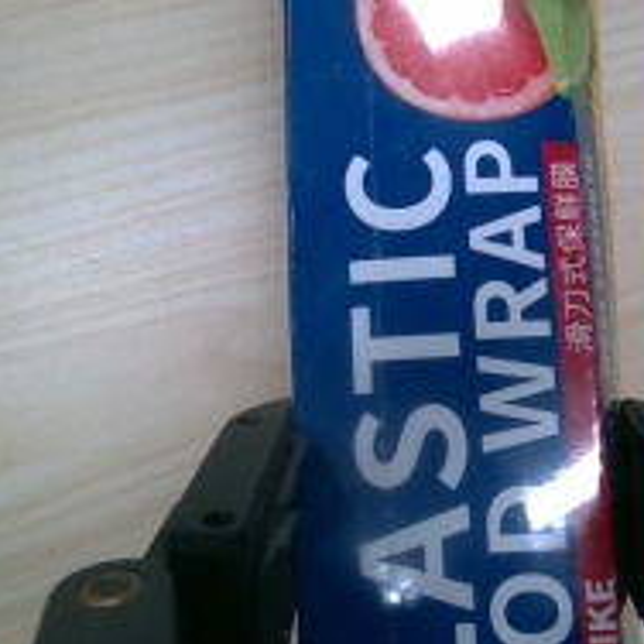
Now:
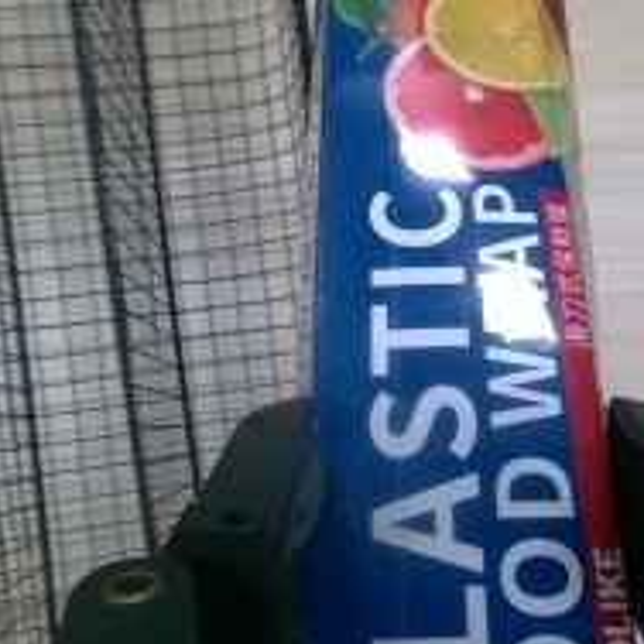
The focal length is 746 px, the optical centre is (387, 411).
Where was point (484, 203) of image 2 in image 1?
moved
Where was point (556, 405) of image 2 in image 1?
moved
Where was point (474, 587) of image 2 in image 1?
moved
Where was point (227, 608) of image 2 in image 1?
on the gripper
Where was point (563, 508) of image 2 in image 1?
moved
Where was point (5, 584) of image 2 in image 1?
out of view
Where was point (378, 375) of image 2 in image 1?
moved
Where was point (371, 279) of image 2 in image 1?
moved
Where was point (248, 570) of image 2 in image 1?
on the gripper
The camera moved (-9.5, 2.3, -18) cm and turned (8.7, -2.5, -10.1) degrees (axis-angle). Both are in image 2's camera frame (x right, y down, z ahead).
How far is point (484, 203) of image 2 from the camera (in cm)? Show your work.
Match in image 1: it moved, so can't triangulate
Depth ≈ 12.2 cm
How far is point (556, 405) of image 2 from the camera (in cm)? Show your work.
Match in image 1: it moved, so can't triangulate
Depth ≈ 9.9 cm
